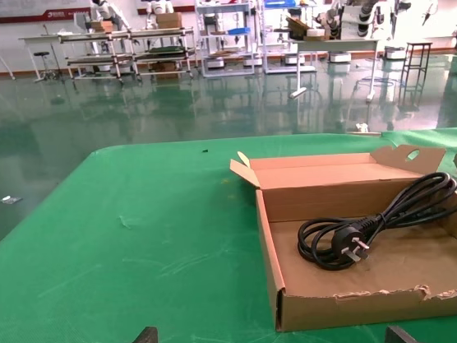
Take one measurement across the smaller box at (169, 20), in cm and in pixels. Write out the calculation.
True size ≈ 32.1 cm
Edge pixels: (157, 22), (181, 19)
Apparent size = sqrt((181 - 157)^2 + (22 - 19)^2) = 24 px
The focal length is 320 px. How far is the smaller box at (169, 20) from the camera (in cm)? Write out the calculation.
Distance = focal length * true size / apparent size = 320 * 32.1 / 24 = 428.0 cm
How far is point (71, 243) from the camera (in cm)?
43.3
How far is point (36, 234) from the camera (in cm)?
45.2
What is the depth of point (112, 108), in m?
3.707
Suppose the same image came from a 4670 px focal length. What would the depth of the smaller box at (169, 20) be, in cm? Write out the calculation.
Distance = focal length * true size / apparent size = 4670 * 32.1 / 24 = 6246.1 cm
